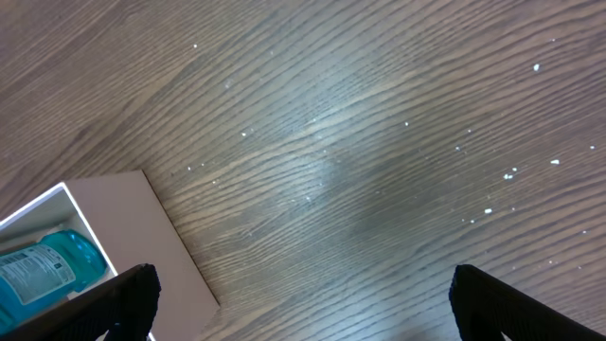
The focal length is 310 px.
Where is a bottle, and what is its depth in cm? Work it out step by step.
Position in the image: (51, 269)
Edges: (24, 247), (55, 302)
Size in the image = √((55 - 24)² + (302 - 247)²) = 63 px
Physical size ≈ 6.7 cm
Depth = focal length · physical size / size in the image = 310 · 6.7 / 63 = 33.0 cm
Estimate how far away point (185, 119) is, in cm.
34.5
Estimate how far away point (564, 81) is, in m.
0.279
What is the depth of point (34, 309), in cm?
30.0
